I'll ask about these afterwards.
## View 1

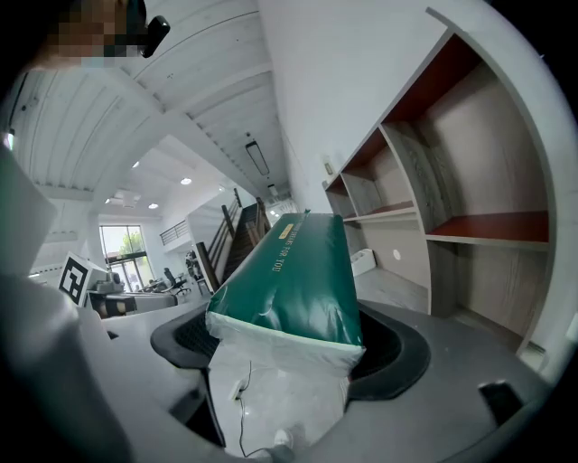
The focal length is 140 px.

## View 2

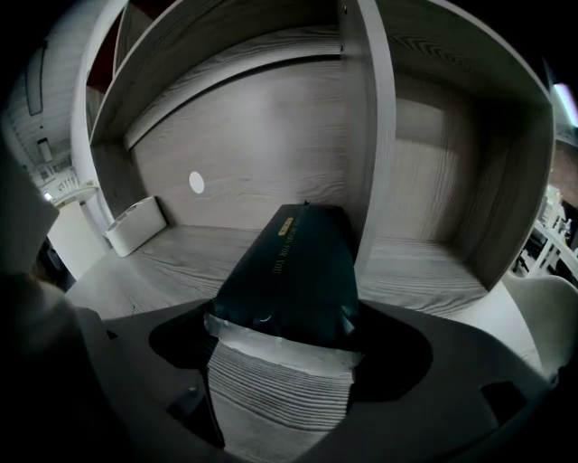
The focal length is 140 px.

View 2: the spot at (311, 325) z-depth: 0.07 metres
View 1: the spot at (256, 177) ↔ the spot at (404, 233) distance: 4.07 metres
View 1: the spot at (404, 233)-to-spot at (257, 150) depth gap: 1.64 metres
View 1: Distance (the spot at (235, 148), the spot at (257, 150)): 0.58 metres
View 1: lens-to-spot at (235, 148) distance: 2.28 metres
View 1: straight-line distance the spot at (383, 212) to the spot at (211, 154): 2.57 metres
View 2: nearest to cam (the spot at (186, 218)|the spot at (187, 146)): the spot at (187, 146)
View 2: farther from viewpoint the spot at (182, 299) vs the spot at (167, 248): the spot at (167, 248)
